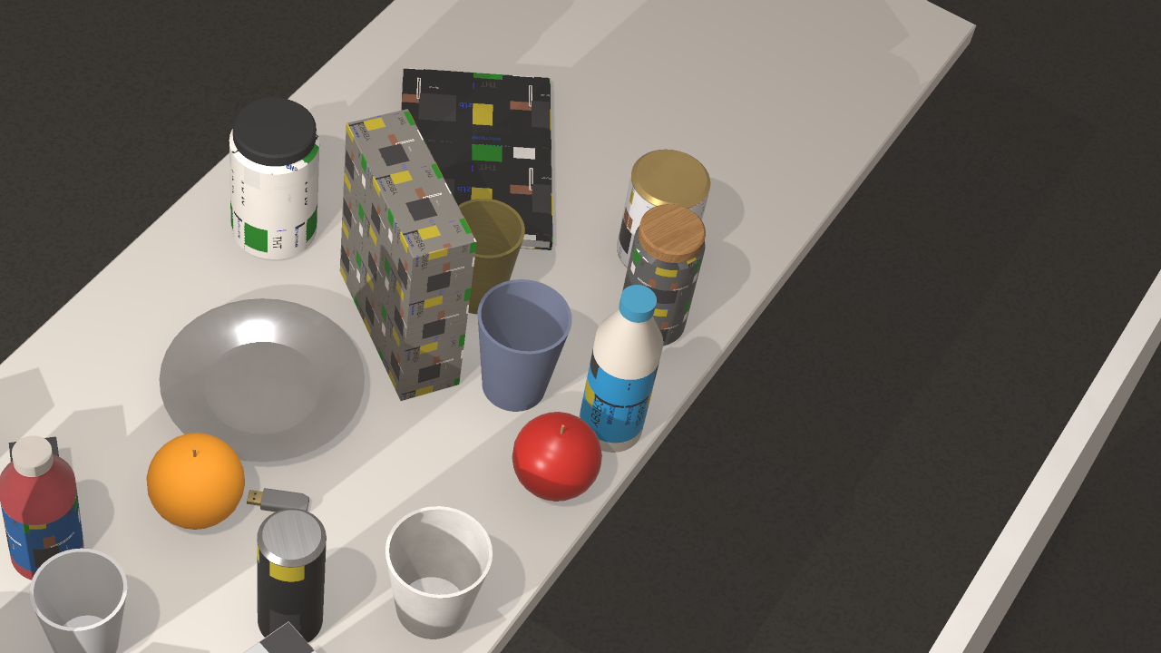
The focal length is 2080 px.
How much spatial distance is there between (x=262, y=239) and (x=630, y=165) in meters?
0.384

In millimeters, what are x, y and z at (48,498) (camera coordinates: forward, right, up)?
(1620, -415, -134)

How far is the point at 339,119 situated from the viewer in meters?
2.055

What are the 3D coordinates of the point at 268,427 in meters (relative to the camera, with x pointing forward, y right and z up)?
(1.815, -0.272, -0.088)

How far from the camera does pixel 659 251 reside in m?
1.819

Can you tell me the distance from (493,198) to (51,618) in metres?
0.601

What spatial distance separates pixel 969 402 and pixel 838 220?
0.337 meters

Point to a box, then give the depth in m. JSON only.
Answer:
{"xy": [405, 253], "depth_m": 1.713}

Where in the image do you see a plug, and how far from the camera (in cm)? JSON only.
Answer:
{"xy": [278, 500], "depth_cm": 176.4}

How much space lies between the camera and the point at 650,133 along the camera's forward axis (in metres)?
2.093

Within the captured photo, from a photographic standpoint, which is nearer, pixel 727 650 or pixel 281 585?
pixel 281 585

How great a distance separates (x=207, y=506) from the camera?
66.97 inches

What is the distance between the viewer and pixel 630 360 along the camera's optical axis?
174.5 centimetres

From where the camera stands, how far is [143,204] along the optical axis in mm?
2779

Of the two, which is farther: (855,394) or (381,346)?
(855,394)

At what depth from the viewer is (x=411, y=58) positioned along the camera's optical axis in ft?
6.950

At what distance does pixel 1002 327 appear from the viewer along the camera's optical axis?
2825 millimetres

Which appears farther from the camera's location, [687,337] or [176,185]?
[176,185]

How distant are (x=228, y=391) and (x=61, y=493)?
0.239m
